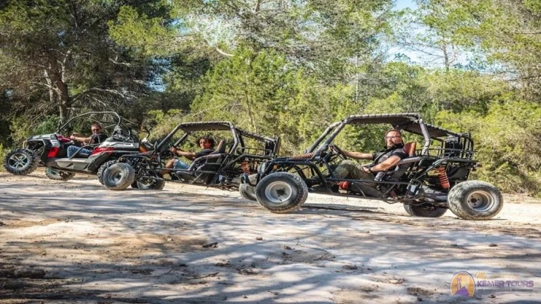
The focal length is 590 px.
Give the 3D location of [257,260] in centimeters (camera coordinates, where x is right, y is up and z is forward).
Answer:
(-12, -105, 574)

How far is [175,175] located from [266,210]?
286 centimetres

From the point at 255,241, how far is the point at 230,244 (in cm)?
30

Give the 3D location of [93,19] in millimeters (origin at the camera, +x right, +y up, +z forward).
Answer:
(-7175, 5364, 24047)

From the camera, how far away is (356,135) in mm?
16828

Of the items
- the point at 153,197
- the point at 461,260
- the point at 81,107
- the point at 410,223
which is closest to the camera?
the point at 461,260

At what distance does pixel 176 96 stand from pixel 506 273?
67.9 ft

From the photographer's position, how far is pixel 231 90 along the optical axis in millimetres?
17422

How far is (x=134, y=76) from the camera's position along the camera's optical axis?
2527 centimetres

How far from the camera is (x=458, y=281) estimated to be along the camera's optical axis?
5.05 metres

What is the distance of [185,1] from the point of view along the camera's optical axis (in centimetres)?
2017

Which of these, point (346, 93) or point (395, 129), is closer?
point (395, 129)

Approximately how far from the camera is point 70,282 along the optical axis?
4.77 meters

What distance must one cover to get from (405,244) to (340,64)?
14359 mm

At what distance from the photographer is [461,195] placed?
8688mm

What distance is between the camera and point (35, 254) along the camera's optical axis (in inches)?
225

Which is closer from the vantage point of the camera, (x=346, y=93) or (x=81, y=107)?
(x=346, y=93)

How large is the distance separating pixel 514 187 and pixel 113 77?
16.2 m

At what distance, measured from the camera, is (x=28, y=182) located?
13.0 metres

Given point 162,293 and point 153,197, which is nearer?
point 162,293

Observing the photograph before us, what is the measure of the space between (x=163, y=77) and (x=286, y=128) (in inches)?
395

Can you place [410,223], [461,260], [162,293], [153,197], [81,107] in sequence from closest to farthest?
[162,293], [461,260], [410,223], [153,197], [81,107]

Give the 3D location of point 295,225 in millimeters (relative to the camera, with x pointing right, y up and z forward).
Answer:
(330, -956, 7723)
